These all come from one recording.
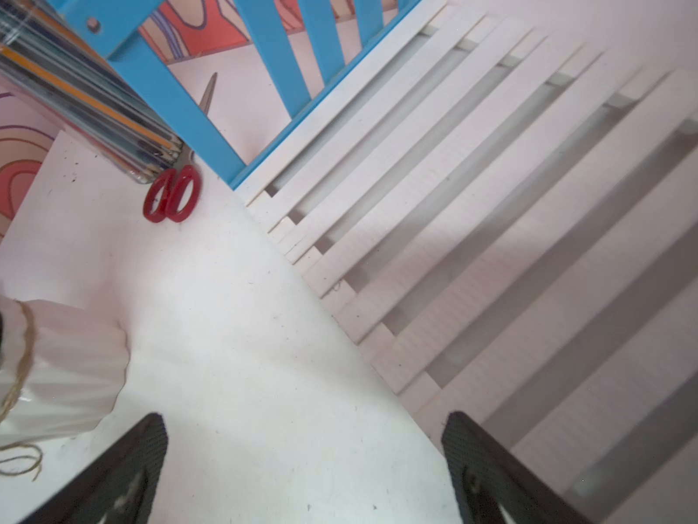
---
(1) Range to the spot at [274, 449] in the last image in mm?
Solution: 171 millimeters
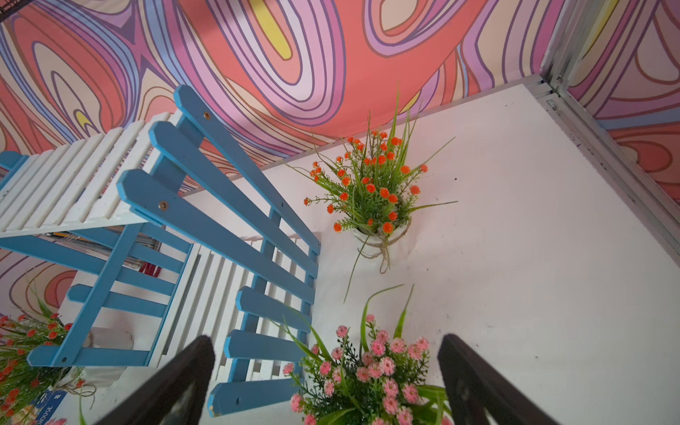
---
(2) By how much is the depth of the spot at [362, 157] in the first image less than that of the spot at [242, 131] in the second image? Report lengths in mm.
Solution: 329 millimeters
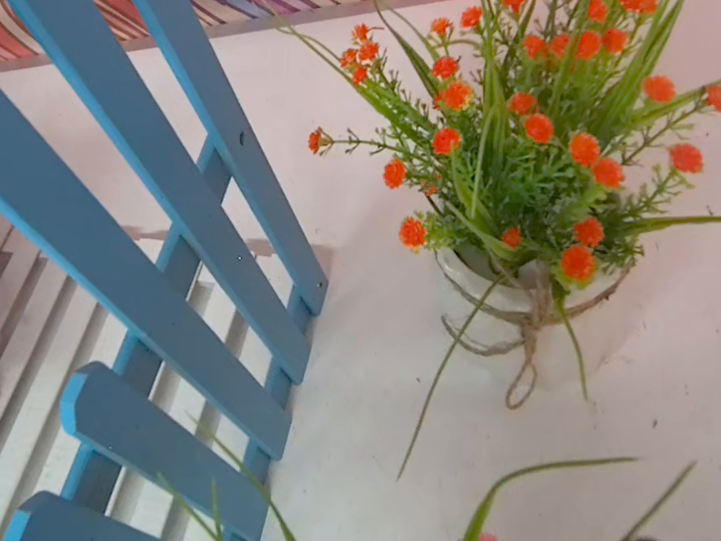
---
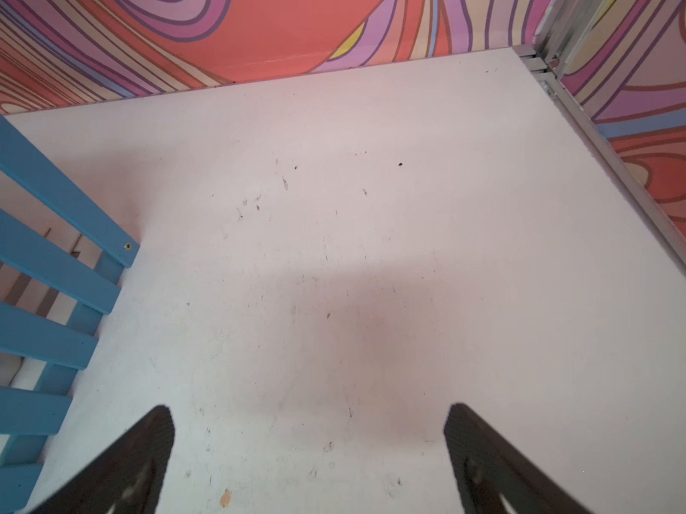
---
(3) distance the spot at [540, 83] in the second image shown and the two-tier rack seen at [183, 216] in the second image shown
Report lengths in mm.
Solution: 623 millimeters
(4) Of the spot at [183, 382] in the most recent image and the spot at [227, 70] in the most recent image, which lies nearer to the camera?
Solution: the spot at [183, 382] in the most recent image
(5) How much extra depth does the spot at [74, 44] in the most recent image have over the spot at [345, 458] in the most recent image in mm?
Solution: 145 millimeters
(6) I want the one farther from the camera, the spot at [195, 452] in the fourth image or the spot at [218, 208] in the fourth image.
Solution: the spot at [218, 208] in the fourth image
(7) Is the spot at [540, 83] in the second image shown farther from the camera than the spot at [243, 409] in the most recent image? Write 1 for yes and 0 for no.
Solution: 1
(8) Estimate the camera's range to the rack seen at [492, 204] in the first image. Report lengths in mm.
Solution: 175 millimeters
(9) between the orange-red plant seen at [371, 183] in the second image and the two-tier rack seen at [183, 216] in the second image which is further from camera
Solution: the orange-red plant
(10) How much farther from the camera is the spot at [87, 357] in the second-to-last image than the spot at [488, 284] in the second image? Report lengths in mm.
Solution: 86 millimeters
